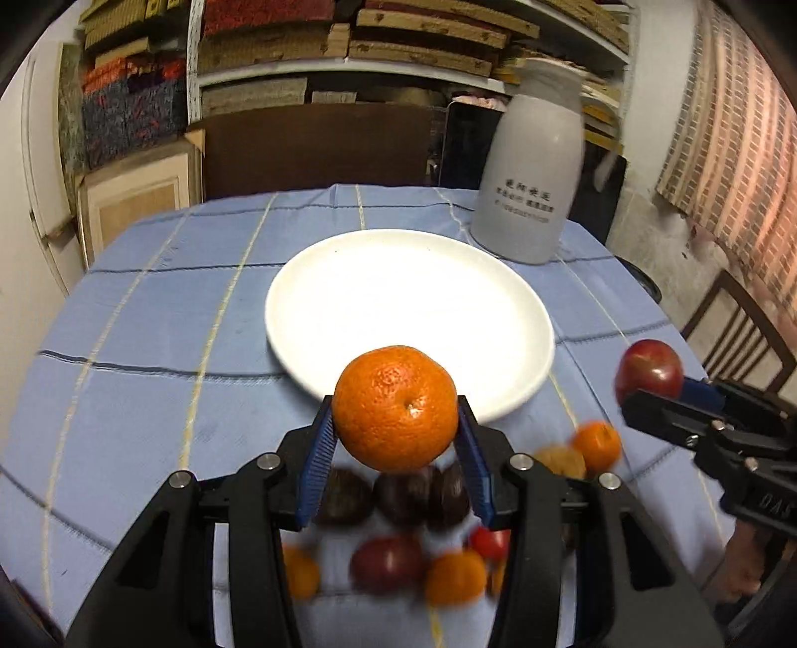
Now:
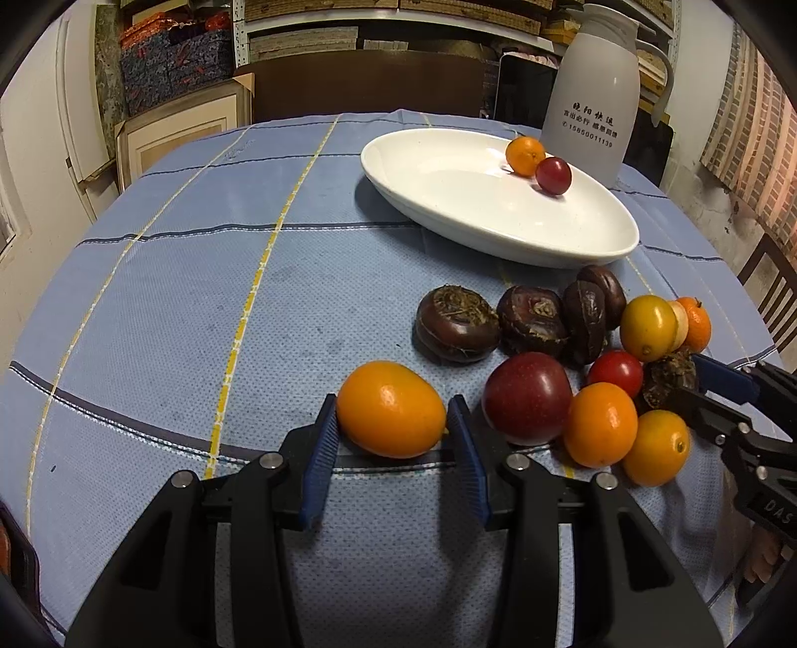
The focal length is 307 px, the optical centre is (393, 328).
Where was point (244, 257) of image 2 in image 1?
[175, 411]
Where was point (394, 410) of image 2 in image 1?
hidden
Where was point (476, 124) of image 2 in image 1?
[409, 199]
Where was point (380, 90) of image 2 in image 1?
[326, 148]
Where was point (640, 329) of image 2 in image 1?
hidden
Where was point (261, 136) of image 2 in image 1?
[197, 229]
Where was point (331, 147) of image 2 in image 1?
[257, 251]
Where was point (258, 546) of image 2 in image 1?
on the gripper
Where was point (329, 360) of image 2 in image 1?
hidden
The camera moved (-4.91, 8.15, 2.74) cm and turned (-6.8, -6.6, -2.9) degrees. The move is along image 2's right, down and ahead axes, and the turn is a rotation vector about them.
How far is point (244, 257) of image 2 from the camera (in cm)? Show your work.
In image 1: (175, 411)
Lens distortion: too large to triangulate
Depth ≈ 18.9 cm
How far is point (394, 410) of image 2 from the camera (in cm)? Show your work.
In image 1: hidden, so can't triangulate
Depth ≈ 9.7 cm
